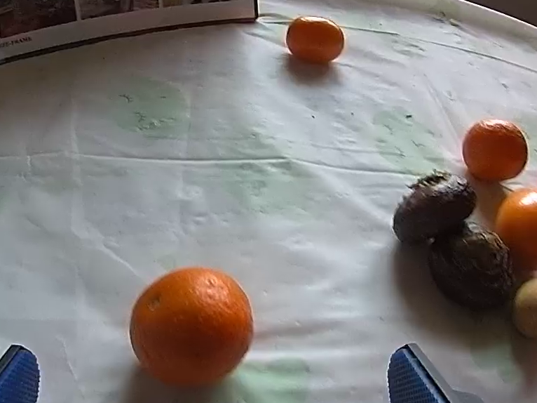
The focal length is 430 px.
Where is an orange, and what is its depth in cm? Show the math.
Location: (193, 321)
Opposite edges: (130, 326), (252, 326)
Size in pixels = 252 - 130 = 122 px
Real size ≈ 3.7 cm
Depth = focal length · real size / size in pixels = 430 · 3.7 / 122 = 13.0 cm
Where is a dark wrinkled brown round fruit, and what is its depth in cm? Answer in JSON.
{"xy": [438, 203], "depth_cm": 15.8}
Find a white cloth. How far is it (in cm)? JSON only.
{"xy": [17, 201], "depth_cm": 19.5}
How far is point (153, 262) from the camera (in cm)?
17.4
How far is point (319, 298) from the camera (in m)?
0.16
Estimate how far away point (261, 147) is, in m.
0.22
